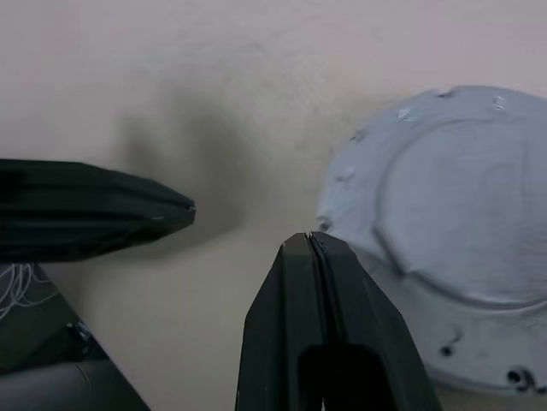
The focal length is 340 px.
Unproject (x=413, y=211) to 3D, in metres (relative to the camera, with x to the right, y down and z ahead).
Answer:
(0.039, 0.002, 0.091)

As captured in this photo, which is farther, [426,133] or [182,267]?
[182,267]

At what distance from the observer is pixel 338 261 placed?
0.073 metres

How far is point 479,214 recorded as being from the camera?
8.6 centimetres

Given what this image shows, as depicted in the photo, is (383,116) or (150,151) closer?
(383,116)

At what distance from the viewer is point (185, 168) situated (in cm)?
16.3

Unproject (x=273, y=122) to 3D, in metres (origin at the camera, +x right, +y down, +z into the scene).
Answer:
(0.002, -0.042, 0.171)

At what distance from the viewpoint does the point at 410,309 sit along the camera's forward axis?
0.280ft

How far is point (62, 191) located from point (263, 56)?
0.445 ft

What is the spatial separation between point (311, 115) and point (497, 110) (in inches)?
3.44

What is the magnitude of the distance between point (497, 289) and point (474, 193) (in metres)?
0.025

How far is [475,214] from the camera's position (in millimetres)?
86

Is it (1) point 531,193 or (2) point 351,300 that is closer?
(2) point 351,300

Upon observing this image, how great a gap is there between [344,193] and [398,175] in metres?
0.016

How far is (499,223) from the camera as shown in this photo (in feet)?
0.276

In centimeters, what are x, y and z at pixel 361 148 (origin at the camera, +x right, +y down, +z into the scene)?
(2.8, -1.8, 10.5)

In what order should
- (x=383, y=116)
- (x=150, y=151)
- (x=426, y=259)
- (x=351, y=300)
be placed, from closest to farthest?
(x=351, y=300) → (x=426, y=259) → (x=383, y=116) → (x=150, y=151)

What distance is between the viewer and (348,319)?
60 millimetres

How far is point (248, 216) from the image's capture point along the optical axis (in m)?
0.145

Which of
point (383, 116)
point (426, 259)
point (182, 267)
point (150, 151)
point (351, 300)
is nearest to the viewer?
point (351, 300)

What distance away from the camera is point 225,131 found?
0.172 meters

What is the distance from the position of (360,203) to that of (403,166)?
0.054ft
